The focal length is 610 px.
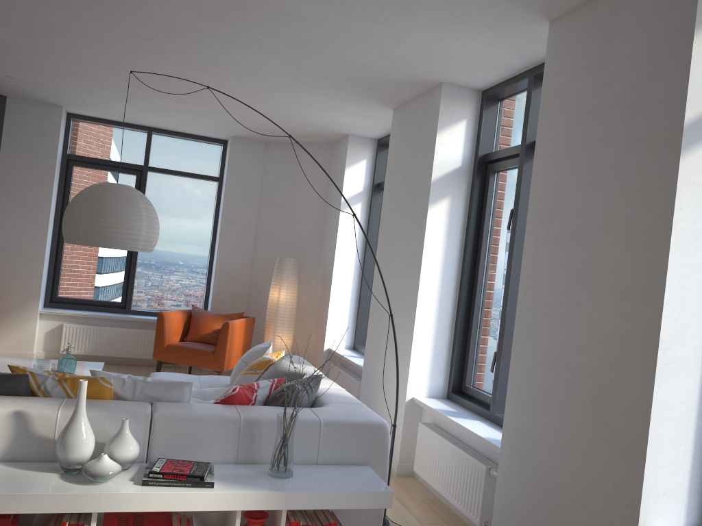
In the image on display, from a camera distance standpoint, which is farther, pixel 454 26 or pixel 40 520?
pixel 454 26

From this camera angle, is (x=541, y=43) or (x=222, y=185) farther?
(x=222, y=185)

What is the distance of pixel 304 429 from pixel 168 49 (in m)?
3.11

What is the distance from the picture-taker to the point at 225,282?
7748 millimetres

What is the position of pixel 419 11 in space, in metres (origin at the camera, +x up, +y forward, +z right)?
(1.42, 3.43, 0.39)

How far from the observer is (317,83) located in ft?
16.4

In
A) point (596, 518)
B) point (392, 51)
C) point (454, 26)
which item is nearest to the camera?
point (596, 518)

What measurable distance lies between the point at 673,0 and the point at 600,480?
6.75ft

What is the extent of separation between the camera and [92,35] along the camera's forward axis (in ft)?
14.7

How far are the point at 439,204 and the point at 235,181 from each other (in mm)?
3831

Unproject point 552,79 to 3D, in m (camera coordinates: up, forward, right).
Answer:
(0.99, 3.29, 1.09)

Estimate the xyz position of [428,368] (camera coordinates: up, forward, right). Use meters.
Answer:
(-0.81, 4.64, 0.59)

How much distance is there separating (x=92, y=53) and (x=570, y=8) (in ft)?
12.1

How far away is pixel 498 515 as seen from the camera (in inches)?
130

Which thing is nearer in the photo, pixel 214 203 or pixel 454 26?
pixel 454 26

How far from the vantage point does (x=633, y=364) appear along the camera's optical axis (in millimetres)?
2518

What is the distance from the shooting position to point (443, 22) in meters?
3.54

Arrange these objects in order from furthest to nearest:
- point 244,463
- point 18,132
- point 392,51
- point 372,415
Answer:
point 18,132 > point 392,51 > point 372,415 > point 244,463

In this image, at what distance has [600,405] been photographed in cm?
267

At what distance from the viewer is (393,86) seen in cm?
486

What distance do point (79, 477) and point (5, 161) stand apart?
5561 mm

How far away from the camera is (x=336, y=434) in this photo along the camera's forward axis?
315 cm

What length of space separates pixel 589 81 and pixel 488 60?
1.19 metres
